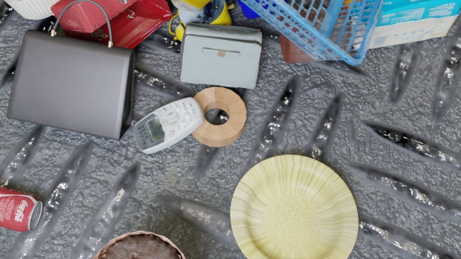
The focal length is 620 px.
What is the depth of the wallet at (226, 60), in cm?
101.2
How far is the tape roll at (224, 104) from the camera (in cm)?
99.6
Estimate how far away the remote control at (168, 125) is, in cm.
96.6
